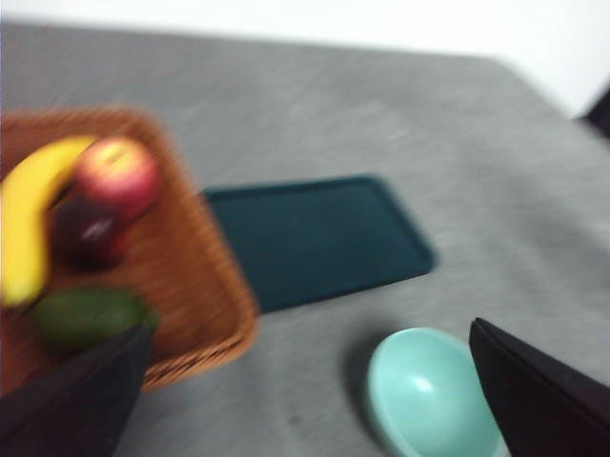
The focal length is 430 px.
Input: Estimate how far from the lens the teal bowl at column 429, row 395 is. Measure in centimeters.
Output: 40.0 centimetres.
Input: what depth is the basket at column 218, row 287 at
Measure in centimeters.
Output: 36.1 centimetres.
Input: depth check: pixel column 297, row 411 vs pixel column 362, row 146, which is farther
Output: Pixel column 362, row 146.
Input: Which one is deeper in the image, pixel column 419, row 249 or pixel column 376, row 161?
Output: Pixel column 376, row 161.
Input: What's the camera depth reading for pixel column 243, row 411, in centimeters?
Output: 35.5 centimetres.
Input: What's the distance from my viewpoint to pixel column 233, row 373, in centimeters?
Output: 37.2 centimetres.
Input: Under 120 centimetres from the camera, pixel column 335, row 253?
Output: Yes.
